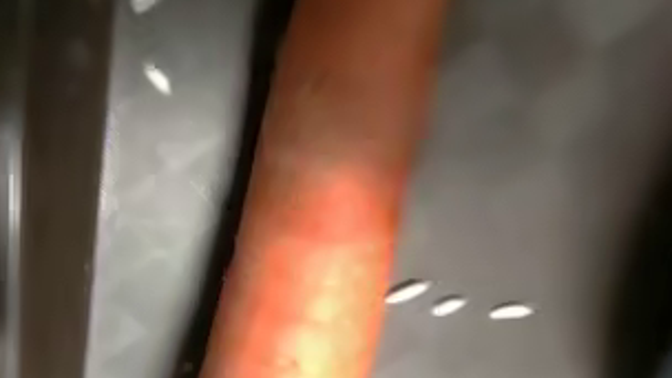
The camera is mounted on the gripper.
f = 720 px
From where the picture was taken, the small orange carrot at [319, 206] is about 9.9 centimeters away.
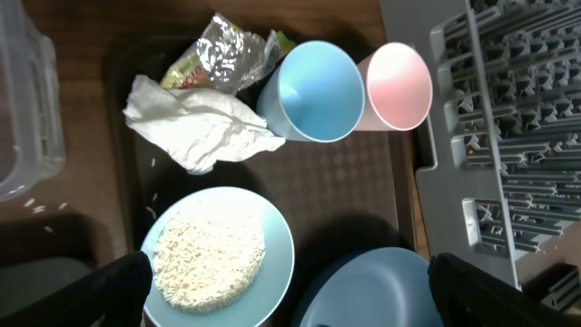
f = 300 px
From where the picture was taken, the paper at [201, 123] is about 23.7 centimeters away.
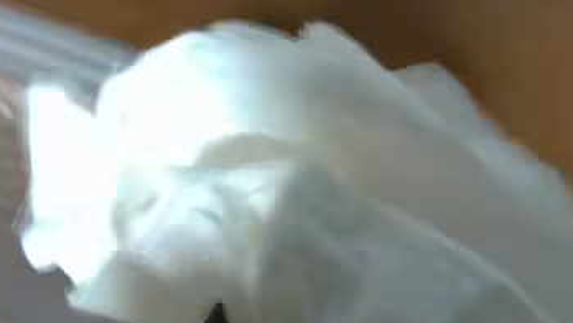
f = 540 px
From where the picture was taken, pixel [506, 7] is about 28.1 centimeters away.
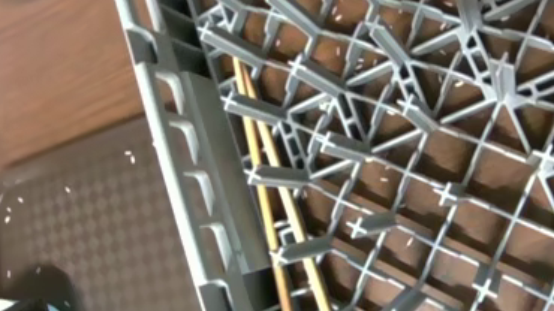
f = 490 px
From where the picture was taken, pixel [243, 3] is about 40.6 centimeters away.
